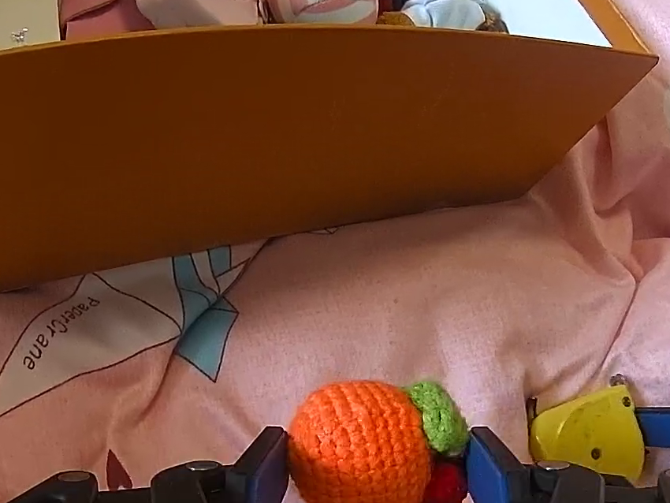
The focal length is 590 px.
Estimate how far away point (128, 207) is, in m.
0.184
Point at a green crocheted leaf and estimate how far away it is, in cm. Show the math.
Position in the image: (436, 413)
Opposite edges: (421, 381), (459, 456)
Span in pixels = sqrt((459 - 421)^2 + (456 - 381)^2) = 84 px
Physical span ≈ 2.2 cm
Distance = focal length * physical span / span in pixels = 590 * 2.2 / 84 = 15.5 cm
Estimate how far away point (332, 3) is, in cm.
25.8
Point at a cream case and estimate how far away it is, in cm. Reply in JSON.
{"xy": [2, 15], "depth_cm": 20.8}
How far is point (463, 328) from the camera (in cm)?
24.8
